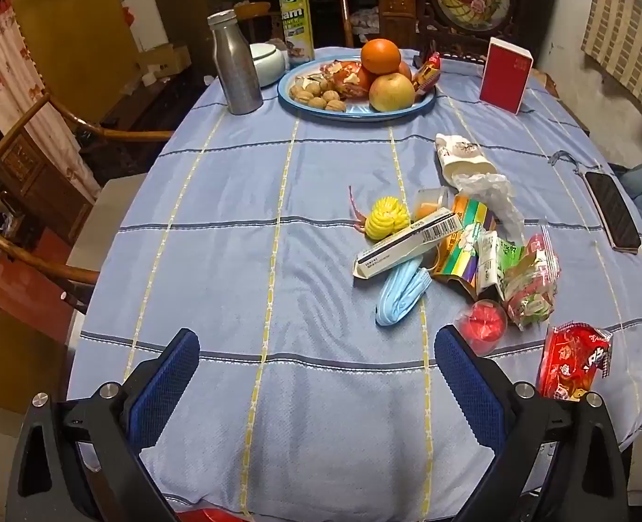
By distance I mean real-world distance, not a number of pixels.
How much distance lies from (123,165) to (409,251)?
1.072 meters

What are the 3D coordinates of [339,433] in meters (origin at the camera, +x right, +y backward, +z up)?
(0.017, -0.216, -0.150)

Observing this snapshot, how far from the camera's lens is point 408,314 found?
0.270 metres

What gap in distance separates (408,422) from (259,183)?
0.340m

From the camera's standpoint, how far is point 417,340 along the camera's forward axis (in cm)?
25.5

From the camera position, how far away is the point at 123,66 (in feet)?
4.840

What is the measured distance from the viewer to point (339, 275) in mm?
297

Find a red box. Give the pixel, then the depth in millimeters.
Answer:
[506, 75], 392 millimeters

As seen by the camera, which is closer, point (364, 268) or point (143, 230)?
point (364, 268)

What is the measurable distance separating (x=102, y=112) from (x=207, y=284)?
211.1 cm

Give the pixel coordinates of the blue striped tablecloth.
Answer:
[224, 277]

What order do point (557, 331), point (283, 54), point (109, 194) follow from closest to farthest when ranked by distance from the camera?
point (557, 331)
point (283, 54)
point (109, 194)

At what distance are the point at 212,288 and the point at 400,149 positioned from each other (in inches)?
12.76

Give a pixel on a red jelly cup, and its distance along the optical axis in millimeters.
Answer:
[483, 324], 230 millimeters

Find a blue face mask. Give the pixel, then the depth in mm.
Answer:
(404, 296), 252 mm

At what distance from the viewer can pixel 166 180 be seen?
40.1cm

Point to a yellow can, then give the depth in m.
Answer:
[297, 12], 0.445 m

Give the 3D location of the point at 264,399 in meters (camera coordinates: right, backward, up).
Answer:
(-0.051, -0.235, -0.127)

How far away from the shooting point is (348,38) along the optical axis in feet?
3.193

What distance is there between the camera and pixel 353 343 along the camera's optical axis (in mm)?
260

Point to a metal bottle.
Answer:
(234, 68)

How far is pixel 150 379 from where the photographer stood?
71 mm

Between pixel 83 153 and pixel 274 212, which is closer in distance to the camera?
pixel 274 212
